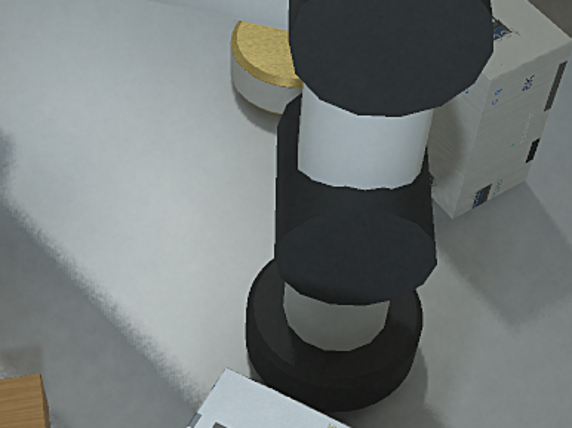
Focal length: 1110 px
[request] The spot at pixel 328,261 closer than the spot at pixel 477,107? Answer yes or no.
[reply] Yes.
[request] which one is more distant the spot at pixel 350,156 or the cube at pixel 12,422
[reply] The cube at pixel 12,422.
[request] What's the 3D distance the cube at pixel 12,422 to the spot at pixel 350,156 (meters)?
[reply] About 0.232 m.
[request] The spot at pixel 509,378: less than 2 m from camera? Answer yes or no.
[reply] Yes.
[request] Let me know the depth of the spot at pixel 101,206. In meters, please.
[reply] About 0.712 m.
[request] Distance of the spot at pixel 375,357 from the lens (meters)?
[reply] About 0.611 m.
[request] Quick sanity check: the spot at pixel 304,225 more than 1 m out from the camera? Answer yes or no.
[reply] No.
